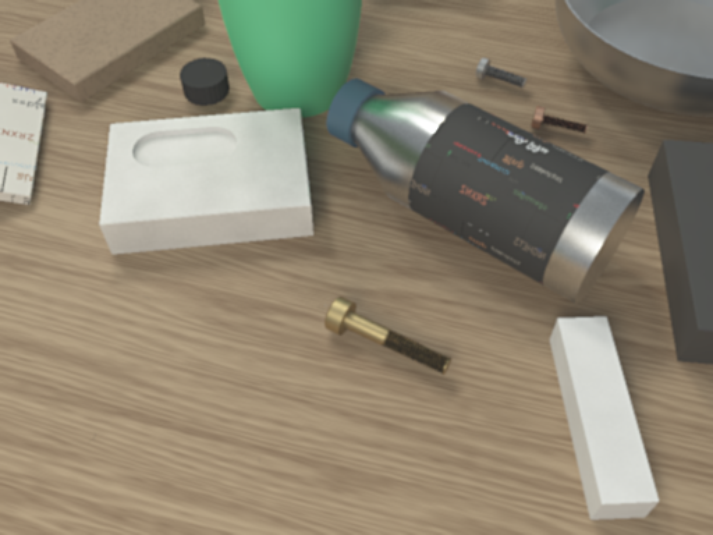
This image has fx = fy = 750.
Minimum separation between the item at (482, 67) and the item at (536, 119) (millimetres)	19
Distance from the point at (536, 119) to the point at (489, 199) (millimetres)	100
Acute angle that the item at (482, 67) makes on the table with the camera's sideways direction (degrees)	30
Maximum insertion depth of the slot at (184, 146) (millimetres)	3
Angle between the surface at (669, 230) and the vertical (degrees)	0
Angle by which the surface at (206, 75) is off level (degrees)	0
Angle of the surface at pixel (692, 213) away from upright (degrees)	90
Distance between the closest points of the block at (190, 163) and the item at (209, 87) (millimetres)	32
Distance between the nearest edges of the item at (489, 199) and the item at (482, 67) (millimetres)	62
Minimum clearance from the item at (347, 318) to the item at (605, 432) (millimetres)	44
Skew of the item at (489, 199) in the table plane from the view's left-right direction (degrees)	38
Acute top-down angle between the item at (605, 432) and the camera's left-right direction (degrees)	88
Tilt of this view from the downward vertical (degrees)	37
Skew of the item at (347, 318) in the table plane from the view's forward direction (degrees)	60
